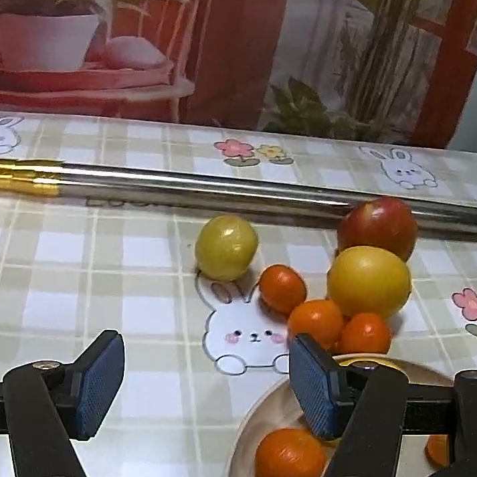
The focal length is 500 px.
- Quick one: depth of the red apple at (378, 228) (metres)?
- 0.355m
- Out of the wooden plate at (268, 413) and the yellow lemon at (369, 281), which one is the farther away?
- the yellow lemon
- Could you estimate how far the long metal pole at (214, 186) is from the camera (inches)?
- 15.8in
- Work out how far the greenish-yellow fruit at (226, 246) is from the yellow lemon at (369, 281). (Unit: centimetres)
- 9.8cm
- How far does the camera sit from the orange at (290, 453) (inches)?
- 8.8in
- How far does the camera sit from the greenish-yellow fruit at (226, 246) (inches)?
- 13.0in
